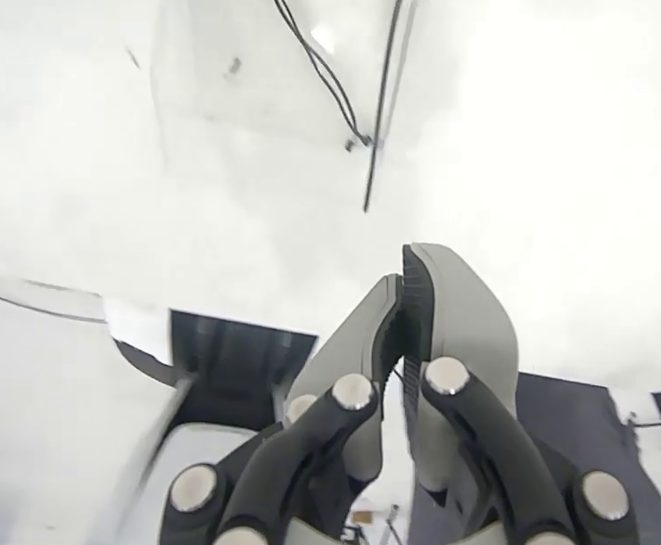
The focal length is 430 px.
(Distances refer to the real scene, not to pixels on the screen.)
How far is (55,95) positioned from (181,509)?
0.656ft

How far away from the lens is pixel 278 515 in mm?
65

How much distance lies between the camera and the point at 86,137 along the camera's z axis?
21.5cm

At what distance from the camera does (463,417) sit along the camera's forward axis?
77 millimetres

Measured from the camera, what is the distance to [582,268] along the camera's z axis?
0.875ft

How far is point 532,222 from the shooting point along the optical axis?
0.239 metres

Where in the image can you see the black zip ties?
(385, 80)

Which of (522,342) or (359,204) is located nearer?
(359,204)

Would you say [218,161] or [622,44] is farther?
[218,161]

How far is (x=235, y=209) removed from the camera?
0.809 feet

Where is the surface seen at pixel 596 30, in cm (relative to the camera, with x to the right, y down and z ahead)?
(10.7, -9.8, 15.6)

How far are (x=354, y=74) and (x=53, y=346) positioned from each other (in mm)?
1802

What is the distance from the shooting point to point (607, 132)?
190mm

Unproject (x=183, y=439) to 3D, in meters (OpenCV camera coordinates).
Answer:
(-0.199, 0.225, 0.599)

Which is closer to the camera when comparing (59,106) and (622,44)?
(622,44)

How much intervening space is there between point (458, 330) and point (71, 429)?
7.964ft

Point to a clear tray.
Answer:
(208, 28)

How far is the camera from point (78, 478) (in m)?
2.458

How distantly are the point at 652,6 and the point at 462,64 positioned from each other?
0.076 m
